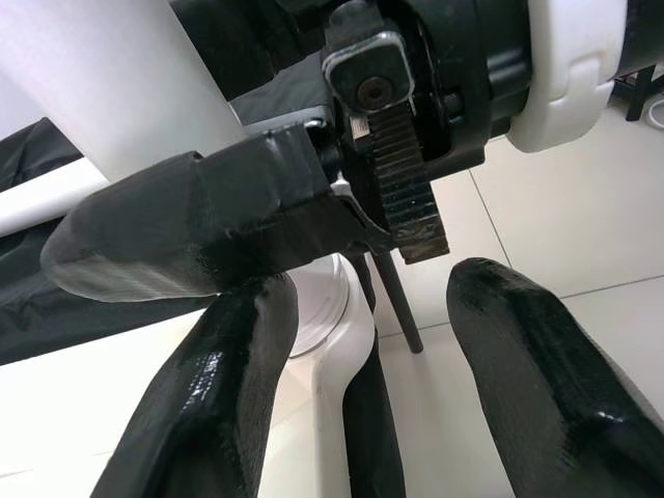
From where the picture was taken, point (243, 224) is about 2.8 inches away.
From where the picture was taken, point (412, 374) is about 34.1 inches away.
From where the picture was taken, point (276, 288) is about 3.4 inches away.
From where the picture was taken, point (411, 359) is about 34.6 inches away.
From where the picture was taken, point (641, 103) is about 35.1 inches away.
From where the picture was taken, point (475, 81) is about 3.0 inches away.
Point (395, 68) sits 2.8 inches from the camera.
